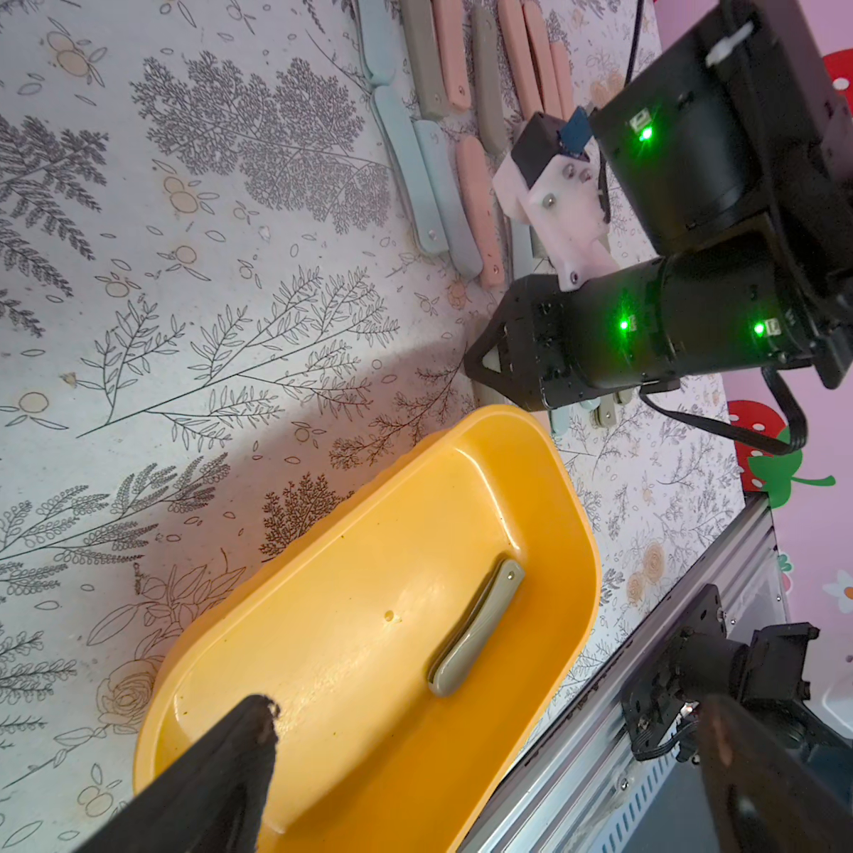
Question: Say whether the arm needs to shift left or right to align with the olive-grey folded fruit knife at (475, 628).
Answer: left

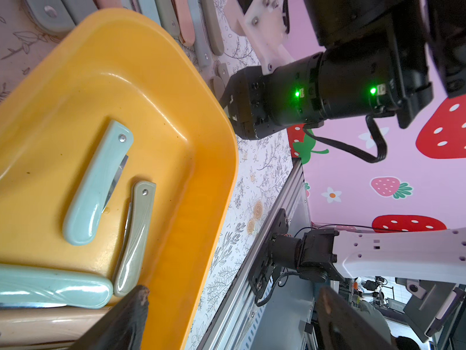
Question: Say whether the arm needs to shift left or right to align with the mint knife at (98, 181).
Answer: left

